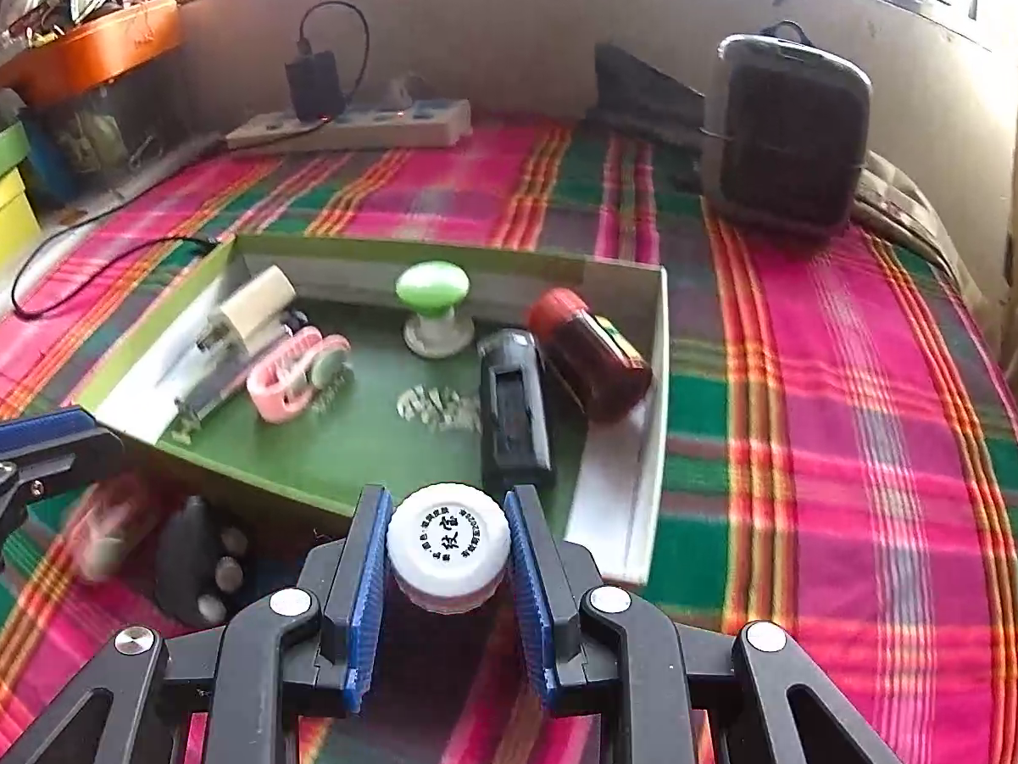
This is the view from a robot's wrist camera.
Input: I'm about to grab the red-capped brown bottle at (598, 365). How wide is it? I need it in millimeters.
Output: 29 mm
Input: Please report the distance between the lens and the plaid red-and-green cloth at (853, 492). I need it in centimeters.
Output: 16.6 cm
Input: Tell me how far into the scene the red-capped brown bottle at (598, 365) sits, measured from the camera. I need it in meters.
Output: 0.191 m
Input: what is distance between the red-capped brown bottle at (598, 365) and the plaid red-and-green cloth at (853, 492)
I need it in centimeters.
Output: 12.9 cm
